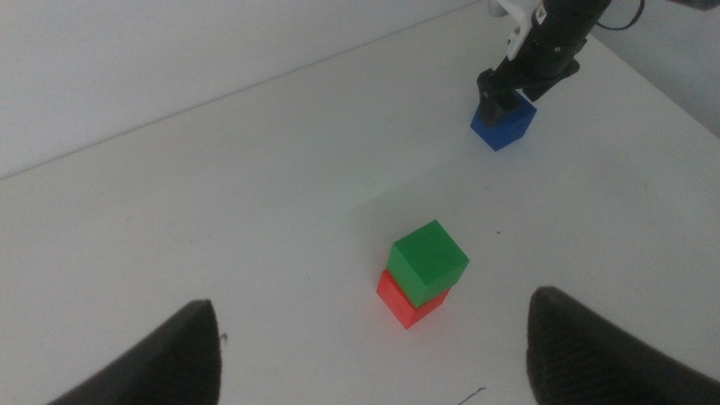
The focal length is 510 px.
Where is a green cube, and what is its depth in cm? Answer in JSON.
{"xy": [429, 260], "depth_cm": 42.9}
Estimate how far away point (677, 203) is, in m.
0.62
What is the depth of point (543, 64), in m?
0.52
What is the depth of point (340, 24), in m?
0.68
